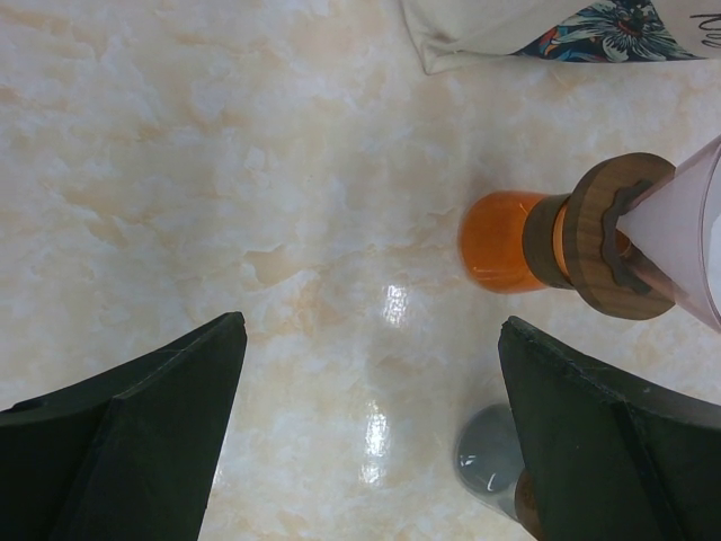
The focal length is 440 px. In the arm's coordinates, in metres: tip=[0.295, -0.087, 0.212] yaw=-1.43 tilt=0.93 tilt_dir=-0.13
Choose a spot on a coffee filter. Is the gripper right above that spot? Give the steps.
Coffee filter: pixel (687, 220)
Spot straight below the gripper: (284, 300)
Gap right in the image ≈ 0.136 m
Gap up in the image ≈ 0.040 m
Image right, in the arm's axes = (cos(yaw), sin(yaw)) = (cos(-1.43), sin(-1.43)) = (0.140, -0.990)
Image up, in the arm's axes = (-sin(yaw), cos(yaw)) = (0.990, 0.140)
Move = gap right × image right + gap up × image up = 0.136 × (0.140, -0.990) + 0.040 × (0.990, 0.140) = (0.059, -0.129) m
Target = tip + move = (0.295, -0.087) + (0.059, -0.129) = (0.354, -0.216) m
Length of the move = √(0.059² + (-0.129)²) = 0.142 m
Lined up (within 0.02 m)? 0.142 ≥ 0.02, so no
